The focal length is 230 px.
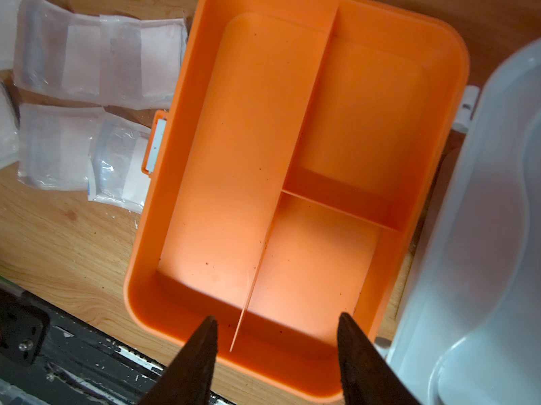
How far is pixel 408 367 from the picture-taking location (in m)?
0.13

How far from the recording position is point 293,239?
159 mm

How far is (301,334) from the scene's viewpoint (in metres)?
0.16

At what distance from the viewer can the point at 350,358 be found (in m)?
0.08

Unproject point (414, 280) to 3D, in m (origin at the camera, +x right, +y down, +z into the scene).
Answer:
(0.086, 0.043, 0.134)

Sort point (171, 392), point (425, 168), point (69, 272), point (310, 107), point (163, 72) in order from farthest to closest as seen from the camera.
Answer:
point (69, 272) > point (163, 72) > point (310, 107) > point (425, 168) > point (171, 392)

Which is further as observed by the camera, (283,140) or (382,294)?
(283,140)

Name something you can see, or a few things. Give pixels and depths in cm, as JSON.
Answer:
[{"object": "gauze packets", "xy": [84, 63], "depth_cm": 28.2}]

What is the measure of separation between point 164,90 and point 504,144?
0.31 m

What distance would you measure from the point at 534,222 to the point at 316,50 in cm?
15.0

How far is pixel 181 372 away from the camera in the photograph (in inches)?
2.67

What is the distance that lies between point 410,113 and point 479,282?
0.10 meters

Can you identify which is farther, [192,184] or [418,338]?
[192,184]

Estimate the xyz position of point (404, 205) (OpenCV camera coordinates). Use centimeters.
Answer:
(8.2, 0.2, 13.6)

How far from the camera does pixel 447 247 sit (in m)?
0.13

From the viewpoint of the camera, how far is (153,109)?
279mm

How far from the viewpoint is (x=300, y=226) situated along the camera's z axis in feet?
0.52

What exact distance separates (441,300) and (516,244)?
1.78 inches
